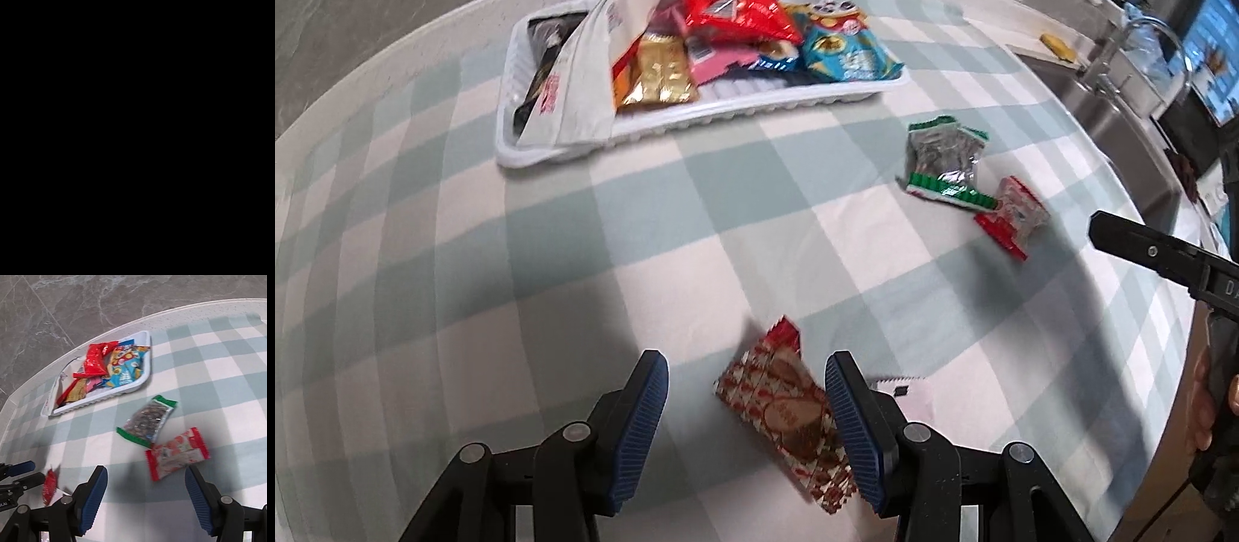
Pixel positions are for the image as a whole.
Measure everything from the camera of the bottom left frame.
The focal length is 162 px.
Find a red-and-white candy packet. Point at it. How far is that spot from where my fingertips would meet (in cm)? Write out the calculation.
Where the fingertips would meet: pixel (146, 471), depth ≈ 12.9 cm
Red-and-white candy packet: pixel (176, 452), depth ≈ 17.2 cm
Forward = object depth - fingertip depth = 17.2 - 12.9 = 4.3 cm
Right of the fingertips ≈ 3.3 cm
Down from the fingertips ≈ -0.8 cm
Distance = √(forward² + right² + down²) = √(4.3² + 3.3² + (-0.8)²) = 5.5 cm
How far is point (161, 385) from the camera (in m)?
0.256
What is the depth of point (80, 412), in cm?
30.4
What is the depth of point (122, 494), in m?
0.183
